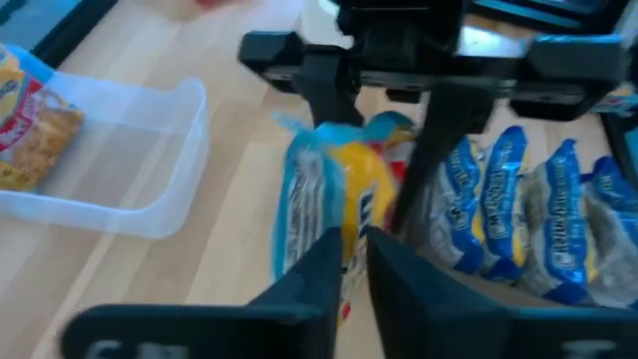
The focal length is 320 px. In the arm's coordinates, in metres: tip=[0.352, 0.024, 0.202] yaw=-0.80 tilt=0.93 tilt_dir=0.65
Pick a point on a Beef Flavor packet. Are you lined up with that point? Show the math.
Beef Flavor packet: pixel (612, 195)
Going straight down, the gripper lands at: (298, 331)
Error right in the image ≈ 0.241 m
Error up in the image ≈ 0.087 m
Image right, in the arm's axes = (cos(yaw), sin(yaw)) = (cos(-0.80), sin(-0.80)) = (0.697, -0.717)
Image up, in the arm's axes = (-sin(yaw), cos(yaw)) = (0.717, 0.697)
Move = error right × image right + error up × image up = 0.241 × (0.697, -0.717) + 0.087 × (0.717, 0.697) = (0.230, -0.112) m
New position = tip + move = (0.352, 0.024) + (0.230, -0.112) = (0.582, -0.088) m
Length of the move = √(0.230² + (-0.112)²) = 0.256 m
Lined up (within 0.02 m)? 0.256 ≥ 0.02, so no
